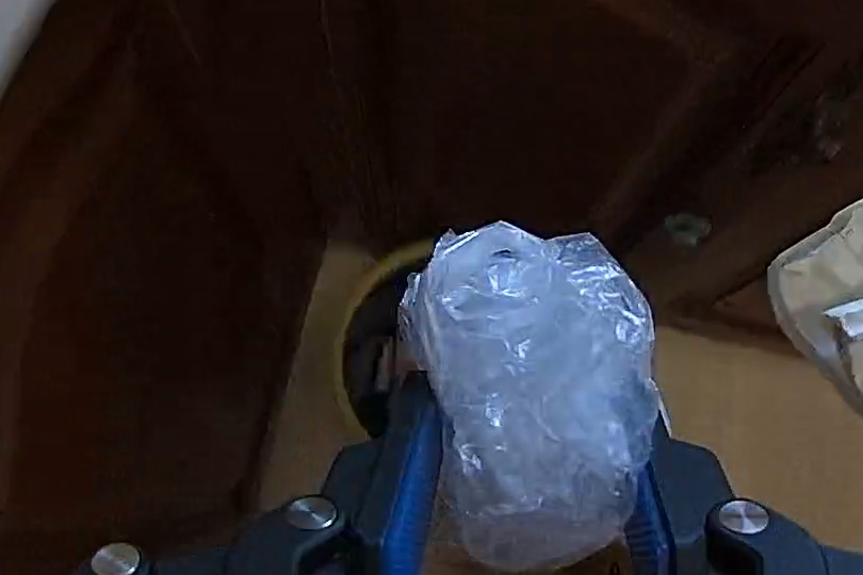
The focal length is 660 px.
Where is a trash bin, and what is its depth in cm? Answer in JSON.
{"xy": [365, 338], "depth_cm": 67.3}
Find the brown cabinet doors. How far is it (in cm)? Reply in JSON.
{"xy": [475, 37], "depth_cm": 36.3}
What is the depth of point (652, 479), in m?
0.091
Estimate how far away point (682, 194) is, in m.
0.482
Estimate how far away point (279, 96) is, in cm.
48.0
